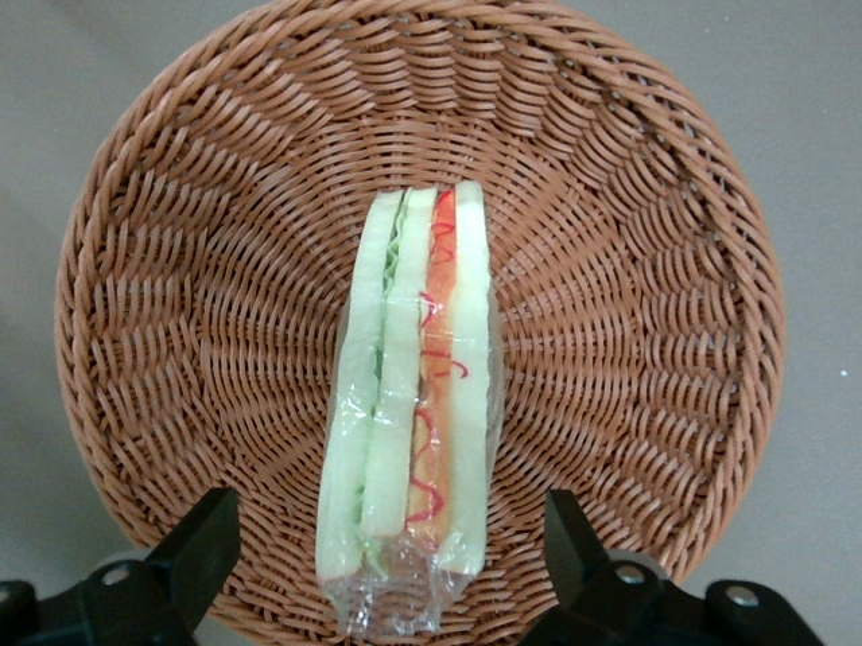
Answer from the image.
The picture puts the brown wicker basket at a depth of 9.8 in.
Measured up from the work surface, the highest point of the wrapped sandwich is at 5.2 in.
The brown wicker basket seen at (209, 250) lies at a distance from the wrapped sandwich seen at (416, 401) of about 5.8 in.
